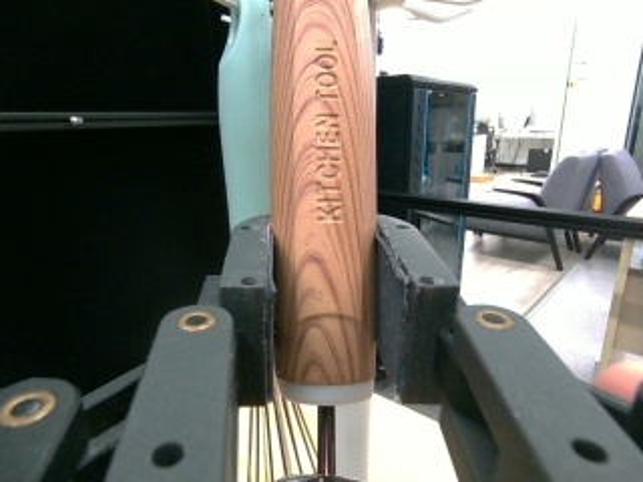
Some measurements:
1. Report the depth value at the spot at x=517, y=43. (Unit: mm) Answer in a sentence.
The distance from the camera to the spot at x=517, y=43 is 4368 mm.
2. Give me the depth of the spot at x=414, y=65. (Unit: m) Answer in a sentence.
The estimated depth of the spot at x=414, y=65 from the camera is 4.992 m.
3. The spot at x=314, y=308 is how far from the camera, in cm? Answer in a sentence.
The camera is separated from the spot at x=314, y=308 by 9.3 cm.
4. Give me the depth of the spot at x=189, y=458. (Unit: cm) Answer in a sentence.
The camera sees the spot at x=189, y=458 at a depth of 4.7 cm.
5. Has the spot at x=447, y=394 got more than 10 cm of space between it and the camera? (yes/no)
no
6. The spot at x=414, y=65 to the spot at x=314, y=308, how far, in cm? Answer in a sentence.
Going straight from the spot at x=414, y=65 to the spot at x=314, y=308 covers 539.6 cm.
